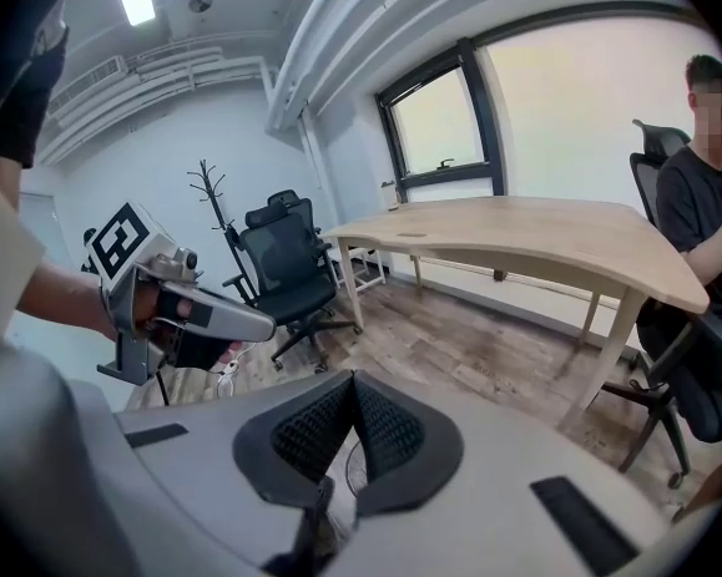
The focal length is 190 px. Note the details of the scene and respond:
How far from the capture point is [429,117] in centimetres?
109.0

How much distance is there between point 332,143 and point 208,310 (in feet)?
7.005

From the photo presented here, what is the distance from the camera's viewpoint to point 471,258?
41.9cm

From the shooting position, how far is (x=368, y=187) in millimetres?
1580

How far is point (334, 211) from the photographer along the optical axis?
2000 millimetres

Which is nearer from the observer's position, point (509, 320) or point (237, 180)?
point (509, 320)

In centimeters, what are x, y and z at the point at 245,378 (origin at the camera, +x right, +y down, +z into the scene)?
(-78.9, 62.2, 111.1)

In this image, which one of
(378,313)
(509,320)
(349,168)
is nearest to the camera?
(509,320)

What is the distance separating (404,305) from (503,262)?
1102mm

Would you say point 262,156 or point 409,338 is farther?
point 262,156

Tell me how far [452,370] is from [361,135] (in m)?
1.822

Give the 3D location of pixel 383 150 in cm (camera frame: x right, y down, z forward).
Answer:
(20.2, -122.1, 143.0)

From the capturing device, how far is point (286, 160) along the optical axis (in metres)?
1.703

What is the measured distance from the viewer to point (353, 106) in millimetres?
1190

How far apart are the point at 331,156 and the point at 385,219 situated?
4.719ft

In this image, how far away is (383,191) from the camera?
42.59 inches

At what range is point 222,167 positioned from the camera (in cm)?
139.3

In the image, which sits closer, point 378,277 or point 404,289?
point 404,289

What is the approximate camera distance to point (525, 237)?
0.337 meters

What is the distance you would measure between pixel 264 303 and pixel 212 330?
1.059 m

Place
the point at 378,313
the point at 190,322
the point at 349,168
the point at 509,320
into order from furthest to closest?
1. the point at 349,168
2. the point at 378,313
3. the point at 509,320
4. the point at 190,322

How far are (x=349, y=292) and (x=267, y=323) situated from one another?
41.58 inches

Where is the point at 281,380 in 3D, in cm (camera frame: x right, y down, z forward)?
(-49.3, 57.8, 106.4)
